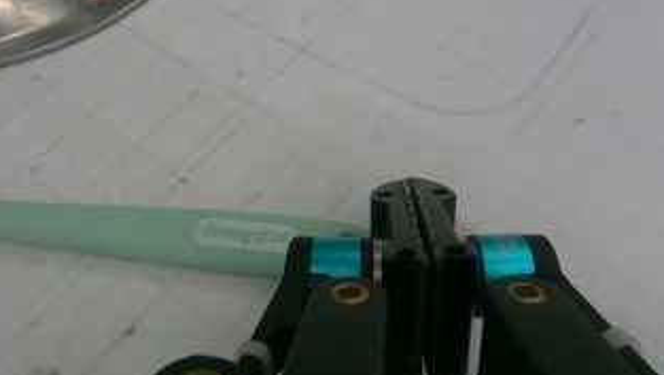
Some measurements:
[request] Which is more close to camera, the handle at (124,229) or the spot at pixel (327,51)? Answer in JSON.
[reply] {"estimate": "handle at (124,229)"}
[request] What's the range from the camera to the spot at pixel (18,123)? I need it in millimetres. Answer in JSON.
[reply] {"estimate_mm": 141}
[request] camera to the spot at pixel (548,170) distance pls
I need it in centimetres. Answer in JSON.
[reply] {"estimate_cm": 12.0}
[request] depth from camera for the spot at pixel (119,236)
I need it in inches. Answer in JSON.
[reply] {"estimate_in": 4.5}
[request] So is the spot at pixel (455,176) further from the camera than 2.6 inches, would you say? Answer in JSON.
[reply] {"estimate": true}
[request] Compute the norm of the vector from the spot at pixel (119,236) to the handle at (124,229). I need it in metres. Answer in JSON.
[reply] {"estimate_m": 0.002}
